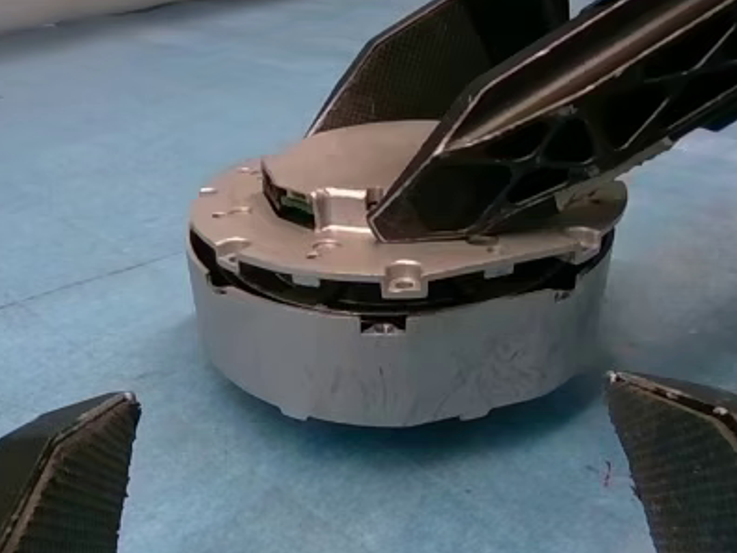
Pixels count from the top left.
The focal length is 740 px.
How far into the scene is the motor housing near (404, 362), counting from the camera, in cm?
About 13.1cm
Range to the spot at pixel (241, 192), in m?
About 0.160m
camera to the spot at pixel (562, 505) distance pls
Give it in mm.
About 137mm
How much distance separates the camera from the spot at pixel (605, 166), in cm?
About 12.3cm
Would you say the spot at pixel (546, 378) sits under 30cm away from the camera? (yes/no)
Yes
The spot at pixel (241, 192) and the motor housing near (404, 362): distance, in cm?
About 5.6cm
